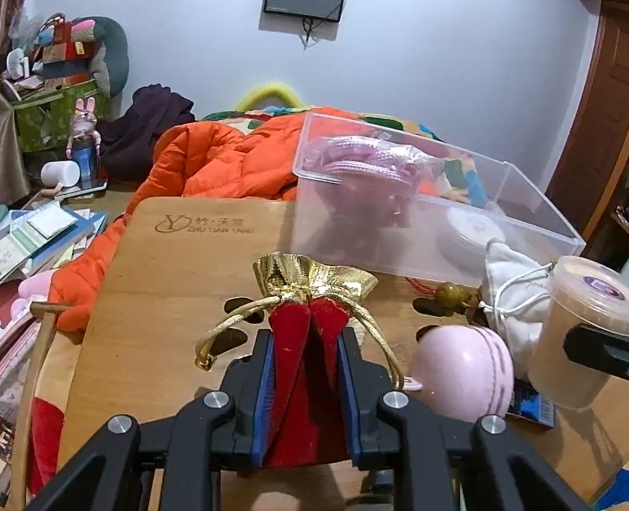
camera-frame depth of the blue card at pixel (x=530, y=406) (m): 0.162
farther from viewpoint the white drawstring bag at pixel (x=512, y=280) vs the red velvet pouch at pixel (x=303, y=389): white drawstring bag
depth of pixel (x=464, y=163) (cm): 33.4
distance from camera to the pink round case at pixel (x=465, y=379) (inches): 4.7
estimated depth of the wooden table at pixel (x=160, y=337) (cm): 17.1
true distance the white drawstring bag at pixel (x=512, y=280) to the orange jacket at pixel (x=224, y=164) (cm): 34.9
